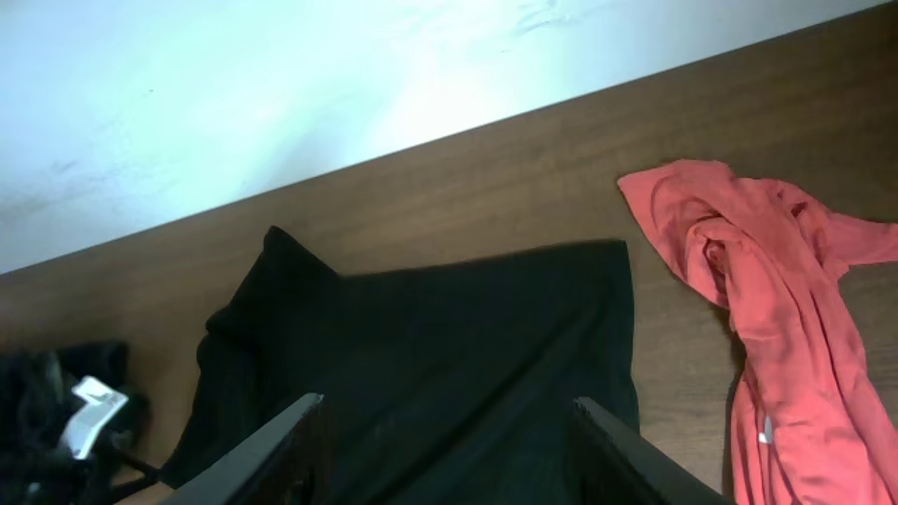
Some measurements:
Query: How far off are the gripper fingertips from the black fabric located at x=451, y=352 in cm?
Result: It's 44.3 cm.
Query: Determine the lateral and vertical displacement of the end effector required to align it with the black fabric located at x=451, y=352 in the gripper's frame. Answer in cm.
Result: Go 0.5 cm to the right and 25.6 cm down.
